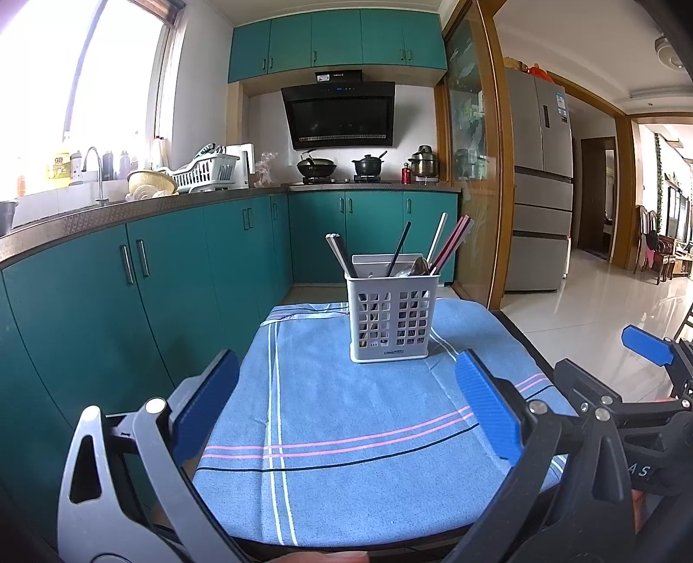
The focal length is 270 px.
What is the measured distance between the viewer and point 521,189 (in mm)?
1597

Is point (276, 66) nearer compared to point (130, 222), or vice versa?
point (130, 222)

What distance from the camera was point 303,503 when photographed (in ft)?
0.644

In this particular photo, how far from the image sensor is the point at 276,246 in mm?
1647

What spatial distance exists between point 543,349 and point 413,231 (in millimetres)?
1232

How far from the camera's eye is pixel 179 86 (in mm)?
1080

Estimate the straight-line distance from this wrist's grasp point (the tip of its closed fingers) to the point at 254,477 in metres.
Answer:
0.235

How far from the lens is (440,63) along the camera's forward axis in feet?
5.015

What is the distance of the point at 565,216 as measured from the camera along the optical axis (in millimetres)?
1615

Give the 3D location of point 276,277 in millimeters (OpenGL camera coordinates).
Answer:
(-450, -13, -1669)

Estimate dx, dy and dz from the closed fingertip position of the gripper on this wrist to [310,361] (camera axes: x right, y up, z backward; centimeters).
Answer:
(-6.3, -11.4, -31.3)

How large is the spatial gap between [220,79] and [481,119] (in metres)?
1.953

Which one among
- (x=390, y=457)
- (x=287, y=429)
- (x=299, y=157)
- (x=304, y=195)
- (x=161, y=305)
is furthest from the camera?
(x=299, y=157)

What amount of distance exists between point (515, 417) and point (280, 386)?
37.7cm

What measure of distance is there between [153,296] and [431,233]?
71.14 inches

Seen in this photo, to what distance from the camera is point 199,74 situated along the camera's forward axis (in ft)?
4.061

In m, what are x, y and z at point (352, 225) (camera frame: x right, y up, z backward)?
(0.043, 0.369, -1.933)

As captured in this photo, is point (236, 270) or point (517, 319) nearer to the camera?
point (236, 270)

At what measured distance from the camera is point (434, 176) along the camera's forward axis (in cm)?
213.4

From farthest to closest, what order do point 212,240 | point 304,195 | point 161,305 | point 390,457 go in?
point 304,195, point 212,240, point 161,305, point 390,457

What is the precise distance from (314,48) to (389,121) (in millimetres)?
897

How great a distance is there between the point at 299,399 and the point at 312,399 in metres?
0.019

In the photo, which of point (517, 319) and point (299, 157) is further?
point (299, 157)

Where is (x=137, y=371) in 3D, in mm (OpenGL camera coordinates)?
(-533, -244, -488)

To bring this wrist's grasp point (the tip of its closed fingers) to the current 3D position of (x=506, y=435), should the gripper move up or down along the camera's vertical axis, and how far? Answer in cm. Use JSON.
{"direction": "down", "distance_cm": 1.7}

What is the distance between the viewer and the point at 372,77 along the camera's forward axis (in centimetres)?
185.1

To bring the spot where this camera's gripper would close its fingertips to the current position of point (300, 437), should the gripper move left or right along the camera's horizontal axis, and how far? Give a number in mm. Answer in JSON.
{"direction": "left", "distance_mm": 58}
